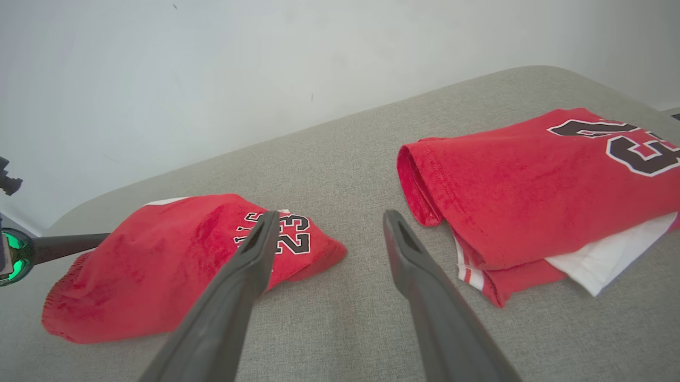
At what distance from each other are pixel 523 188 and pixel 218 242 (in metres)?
0.249

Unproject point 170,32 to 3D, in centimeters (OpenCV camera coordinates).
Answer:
(-32.9, -30.7, 49.6)

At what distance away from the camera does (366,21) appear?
495mm

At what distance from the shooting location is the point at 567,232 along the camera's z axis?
175 mm

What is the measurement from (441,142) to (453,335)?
191 millimetres

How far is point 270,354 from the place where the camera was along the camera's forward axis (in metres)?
0.197

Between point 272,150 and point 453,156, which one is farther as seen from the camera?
point 272,150

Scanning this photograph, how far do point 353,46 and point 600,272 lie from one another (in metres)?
0.517

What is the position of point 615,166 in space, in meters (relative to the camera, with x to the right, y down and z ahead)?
(0.210, -0.017, 0.188)

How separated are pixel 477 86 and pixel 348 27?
0.877 feet

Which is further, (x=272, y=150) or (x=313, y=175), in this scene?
(x=272, y=150)

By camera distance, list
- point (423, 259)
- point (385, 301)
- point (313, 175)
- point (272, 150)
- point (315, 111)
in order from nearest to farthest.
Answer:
point (423, 259) → point (385, 301) → point (313, 175) → point (272, 150) → point (315, 111)

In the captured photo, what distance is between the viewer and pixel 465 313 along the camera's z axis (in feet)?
0.215

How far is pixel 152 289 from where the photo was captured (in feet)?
0.717

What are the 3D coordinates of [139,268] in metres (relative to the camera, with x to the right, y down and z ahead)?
(-0.174, 0.070, 0.223)

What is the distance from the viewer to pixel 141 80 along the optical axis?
0.551m

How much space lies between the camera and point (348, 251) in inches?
9.22

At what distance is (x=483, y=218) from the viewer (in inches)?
7.54

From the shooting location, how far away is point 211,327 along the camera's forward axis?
0.198 feet

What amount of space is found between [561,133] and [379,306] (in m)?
0.228

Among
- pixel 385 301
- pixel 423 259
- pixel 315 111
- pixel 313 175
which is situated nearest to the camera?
pixel 423 259

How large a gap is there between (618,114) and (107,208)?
2.534ft

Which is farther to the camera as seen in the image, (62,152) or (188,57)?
(62,152)
